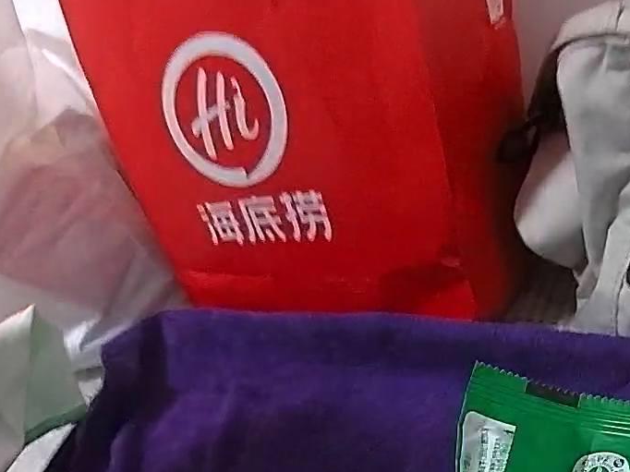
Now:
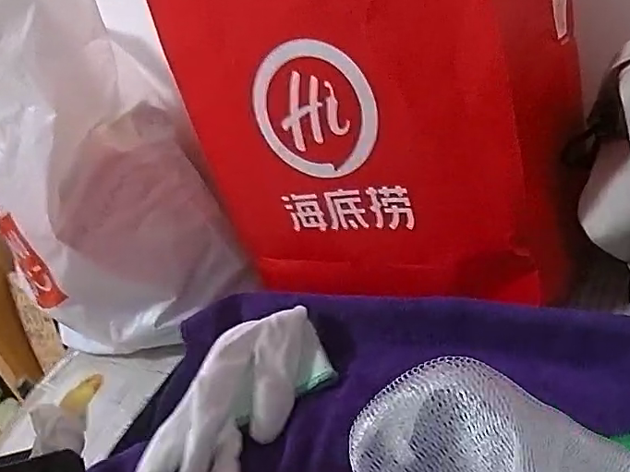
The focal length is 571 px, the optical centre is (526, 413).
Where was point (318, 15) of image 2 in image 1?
[225, 7]
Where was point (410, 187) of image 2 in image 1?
[326, 192]
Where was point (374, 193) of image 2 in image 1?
[288, 200]
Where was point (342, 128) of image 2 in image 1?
[251, 131]
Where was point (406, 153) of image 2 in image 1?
[321, 156]
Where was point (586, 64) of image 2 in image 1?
[526, 52]
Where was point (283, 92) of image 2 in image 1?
[190, 94]
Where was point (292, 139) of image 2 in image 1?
[202, 145]
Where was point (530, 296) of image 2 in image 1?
[462, 310]
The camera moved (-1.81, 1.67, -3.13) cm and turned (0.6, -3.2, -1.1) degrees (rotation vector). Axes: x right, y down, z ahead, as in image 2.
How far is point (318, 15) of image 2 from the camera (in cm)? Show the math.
Same point in image 1: (225, 7)
Lens distortion: too large to triangulate
Depth by eye ≈ 22.0 cm
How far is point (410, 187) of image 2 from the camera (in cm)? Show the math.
Same point in image 1: (326, 192)
Lens distortion: too large to triangulate
Depth by eye ≈ 28.6 cm
